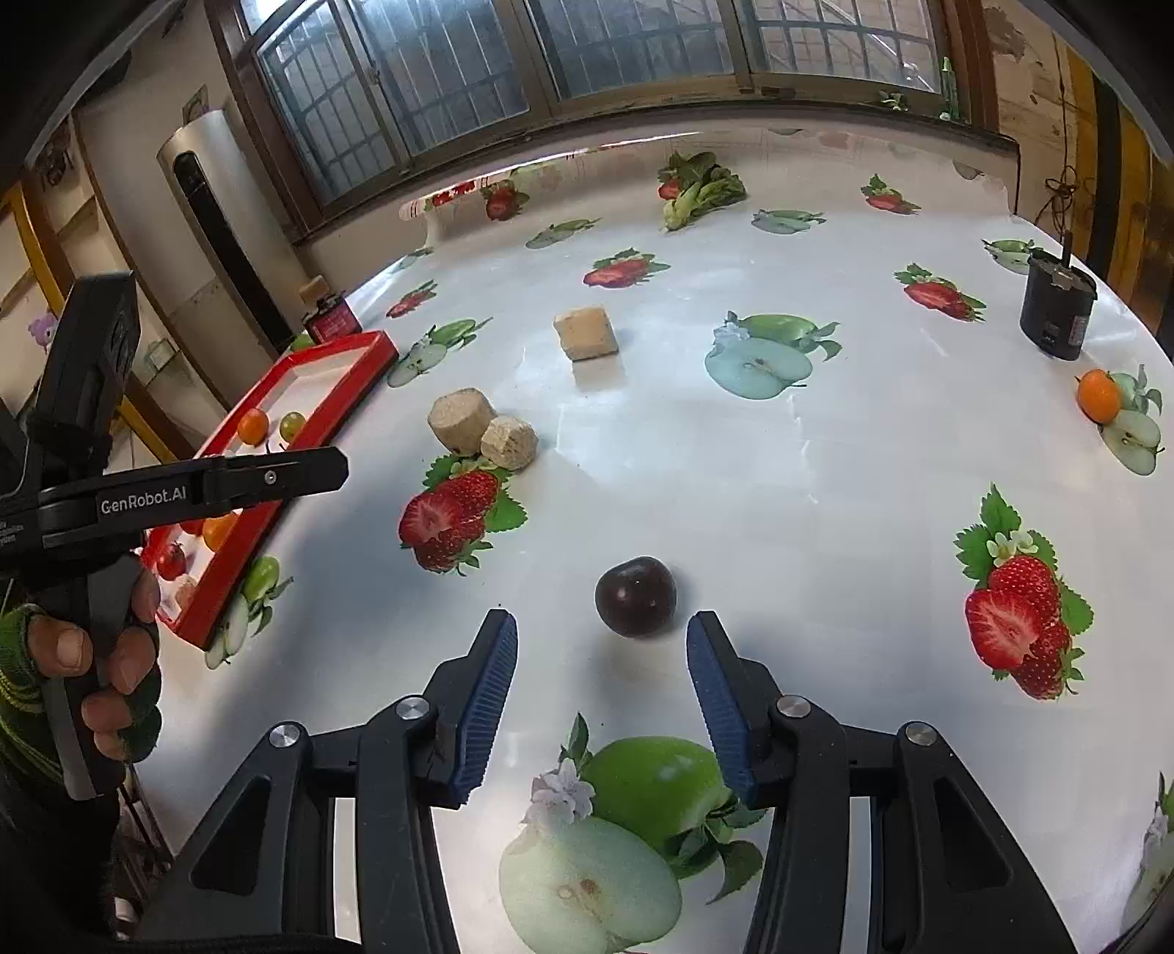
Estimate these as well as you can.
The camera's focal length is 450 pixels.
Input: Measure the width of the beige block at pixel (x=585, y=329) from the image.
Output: 3.2 cm
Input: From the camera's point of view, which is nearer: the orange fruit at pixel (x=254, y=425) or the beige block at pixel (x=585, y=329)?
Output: the beige block
